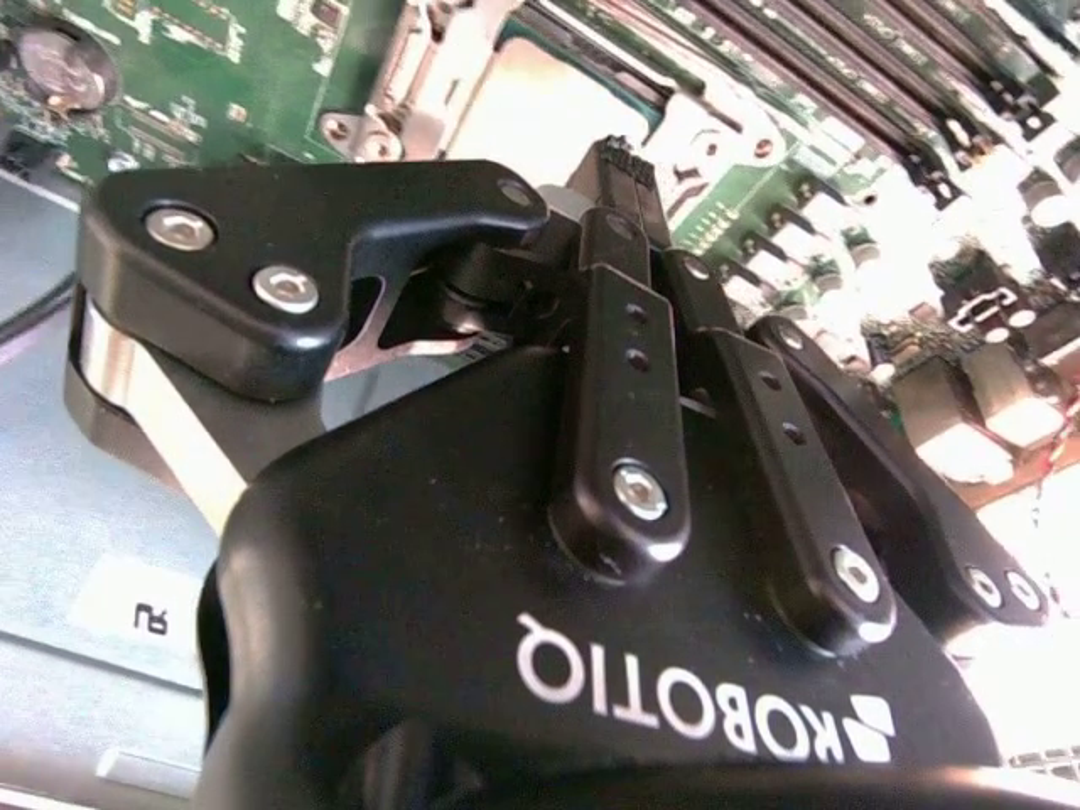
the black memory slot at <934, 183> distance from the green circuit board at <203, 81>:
18.1cm
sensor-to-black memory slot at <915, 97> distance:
14.8cm
